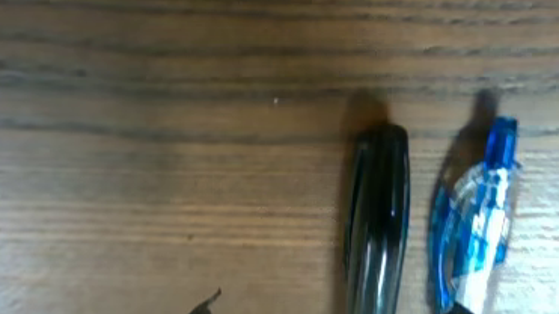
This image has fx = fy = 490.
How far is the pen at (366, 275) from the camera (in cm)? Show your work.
Physical size ≈ 1.3 cm
Edge pixels: (345, 273), (399, 279)
Size in pixels = √((399 − 345)² + (279 − 273)²) = 54 px
Depth = focal length × physical size / size in pixels = 490 × 1.3 / 54 = 11.8 cm
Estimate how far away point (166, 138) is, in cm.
11.5
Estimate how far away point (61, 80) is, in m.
0.111
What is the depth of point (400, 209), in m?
0.110
